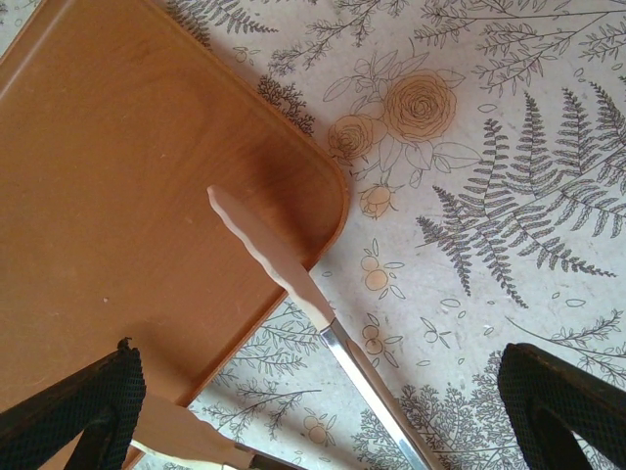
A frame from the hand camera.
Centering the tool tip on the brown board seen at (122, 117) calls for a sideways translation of 13 centimeters to the left.
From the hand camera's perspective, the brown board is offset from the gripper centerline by 3 centimeters up.
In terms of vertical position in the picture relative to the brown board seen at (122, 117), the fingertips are further down.
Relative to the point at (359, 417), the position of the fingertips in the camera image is higher.
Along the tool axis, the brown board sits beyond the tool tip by 19 centimeters.
